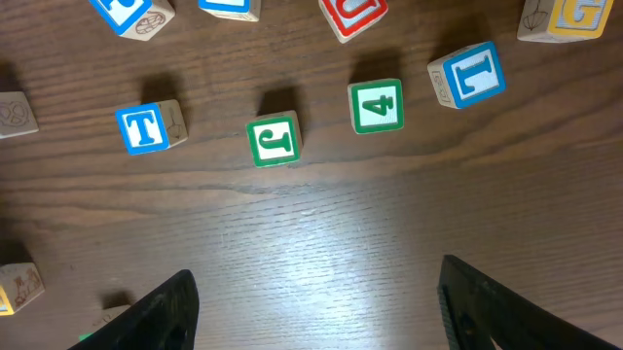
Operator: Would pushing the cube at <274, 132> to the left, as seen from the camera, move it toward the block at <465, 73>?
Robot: no
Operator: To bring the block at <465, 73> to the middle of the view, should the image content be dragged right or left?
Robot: left
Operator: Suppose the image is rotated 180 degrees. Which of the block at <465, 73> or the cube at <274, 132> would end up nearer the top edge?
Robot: the cube
